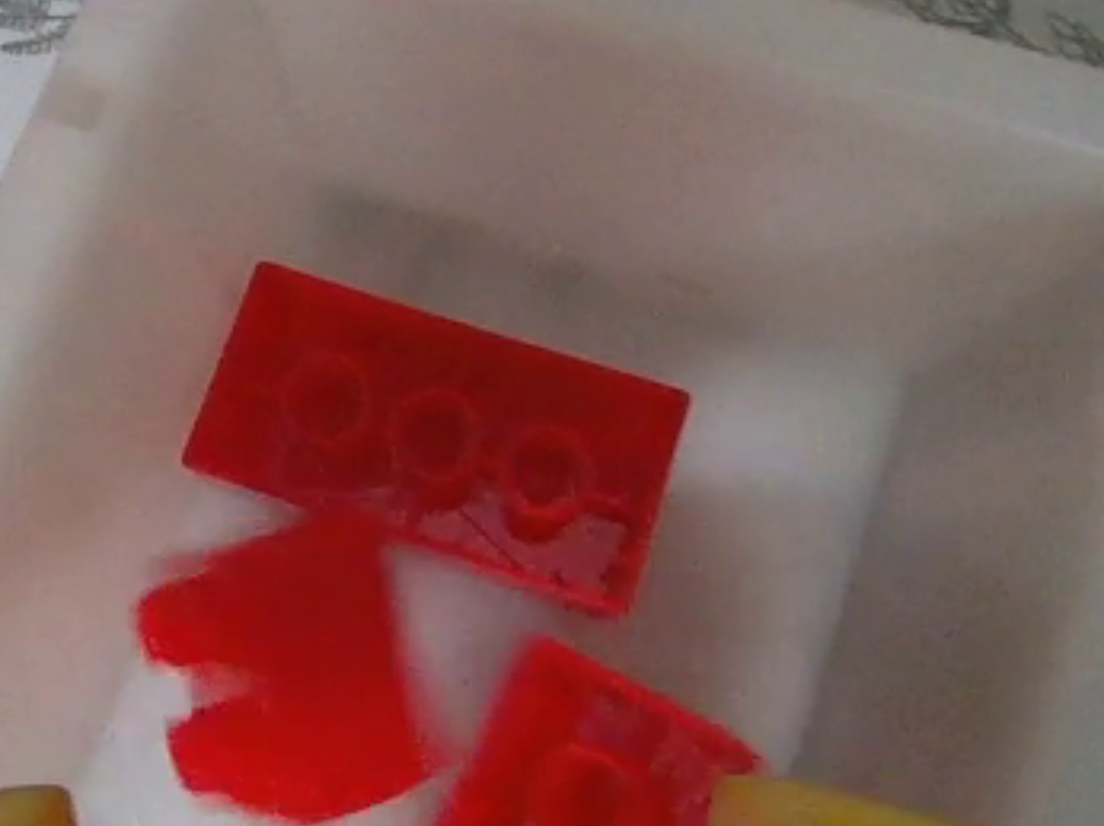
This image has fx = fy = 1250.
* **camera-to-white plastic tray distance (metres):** 0.15
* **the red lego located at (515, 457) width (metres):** 0.03
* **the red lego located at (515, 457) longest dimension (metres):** 0.06
